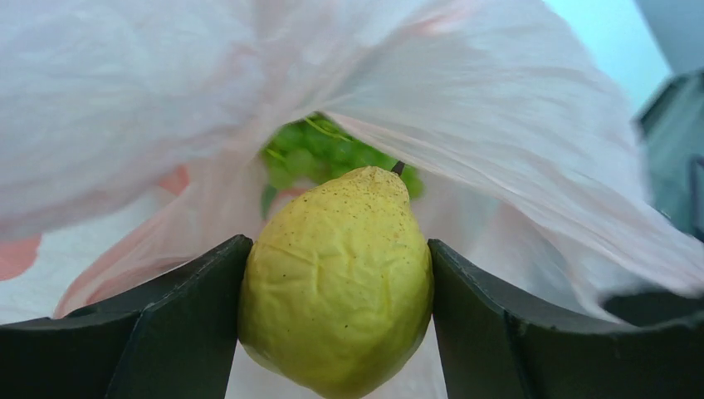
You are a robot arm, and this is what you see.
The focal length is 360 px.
<question>Does the yellow fruit seen at (336, 278) appear closer to the camera than pixel (132, 61) in this picture?</question>
<answer>Yes</answer>
<question>which is nearer, pixel (543, 252) or pixel (273, 29)</question>
<answer>Pixel (273, 29)</answer>
<question>Need depth of pixel (534, 255) from the camera. [centimeters]</question>
<answer>34.2 centimeters</answer>
<question>I want the one farther from the camera, pixel (260, 332) or pixel (642, 312).</question>
<answer>Pixel (642, 312)</answer>
